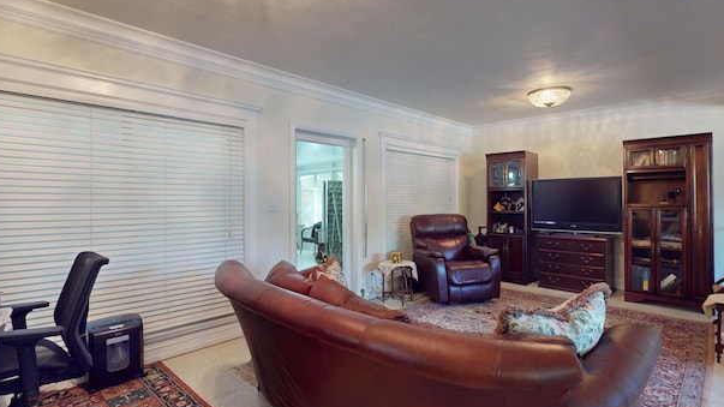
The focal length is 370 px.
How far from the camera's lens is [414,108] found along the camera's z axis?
514 centimetres

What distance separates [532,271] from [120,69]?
5.73m

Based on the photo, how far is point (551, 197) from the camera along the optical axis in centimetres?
533

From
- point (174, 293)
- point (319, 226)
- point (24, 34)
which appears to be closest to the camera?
point (24, 34)

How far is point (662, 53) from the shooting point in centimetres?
316

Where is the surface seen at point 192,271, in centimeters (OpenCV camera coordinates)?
(-146, 59, 323)

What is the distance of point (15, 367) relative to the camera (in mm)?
1788

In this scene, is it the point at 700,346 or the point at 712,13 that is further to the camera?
the point at 700,346

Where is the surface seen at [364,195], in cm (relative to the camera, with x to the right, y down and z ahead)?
(3, -11, 469)

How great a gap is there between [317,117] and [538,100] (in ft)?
8.10

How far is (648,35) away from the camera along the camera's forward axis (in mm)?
2805

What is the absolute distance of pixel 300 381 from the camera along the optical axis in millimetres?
1783

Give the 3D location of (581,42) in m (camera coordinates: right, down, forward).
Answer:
(1.77, -1.30, 2.95)

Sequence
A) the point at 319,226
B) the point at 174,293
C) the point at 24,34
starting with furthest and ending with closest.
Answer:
the point at 319,226 → the point at 174,293 → the point at 24,34

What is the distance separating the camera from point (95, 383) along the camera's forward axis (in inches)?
100

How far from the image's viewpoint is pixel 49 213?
257 cm

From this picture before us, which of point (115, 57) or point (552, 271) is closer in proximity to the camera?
point (115, 57)

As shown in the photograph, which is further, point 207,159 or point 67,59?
point 207,159

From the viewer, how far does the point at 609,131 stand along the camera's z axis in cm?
513

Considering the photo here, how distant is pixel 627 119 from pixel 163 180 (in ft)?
18.5

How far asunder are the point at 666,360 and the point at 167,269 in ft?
13.3

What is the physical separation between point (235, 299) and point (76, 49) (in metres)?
2.18

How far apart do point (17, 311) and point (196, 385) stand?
1127mm
